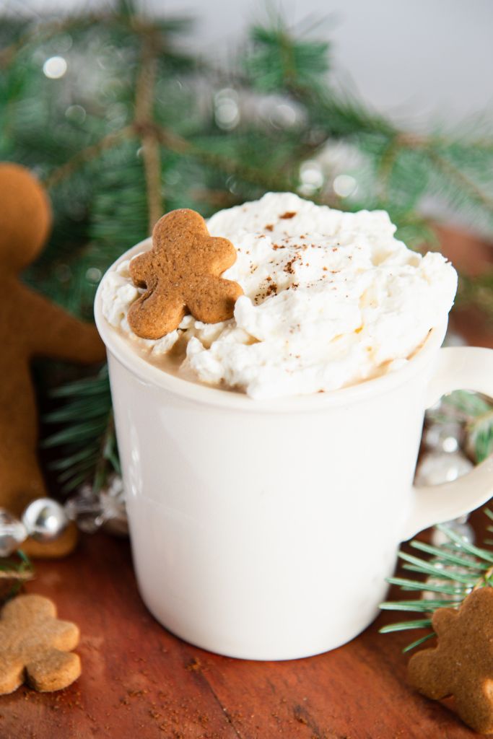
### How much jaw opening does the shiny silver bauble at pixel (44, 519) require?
1.2 centimetres

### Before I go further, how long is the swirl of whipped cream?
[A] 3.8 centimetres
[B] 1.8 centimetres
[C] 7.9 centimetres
C

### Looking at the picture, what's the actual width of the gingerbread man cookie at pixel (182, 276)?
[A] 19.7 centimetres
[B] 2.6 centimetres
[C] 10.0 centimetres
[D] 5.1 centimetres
B

